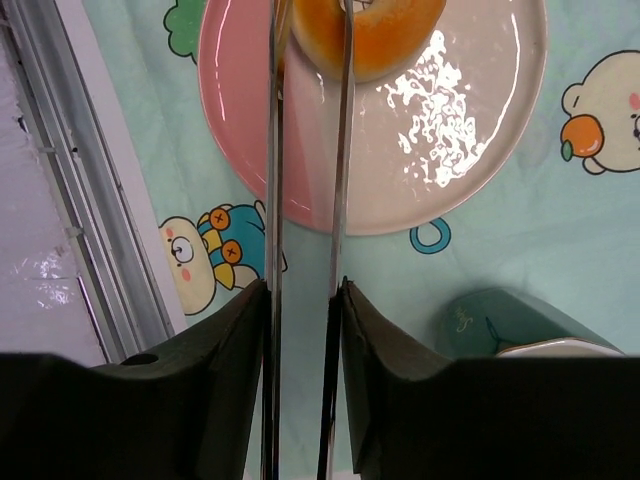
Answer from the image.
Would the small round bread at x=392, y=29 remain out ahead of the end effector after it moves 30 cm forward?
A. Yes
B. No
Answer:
B
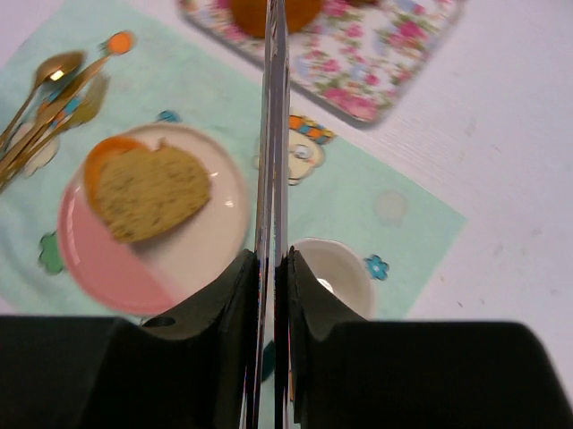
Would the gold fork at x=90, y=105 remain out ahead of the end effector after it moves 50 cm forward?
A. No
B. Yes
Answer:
A
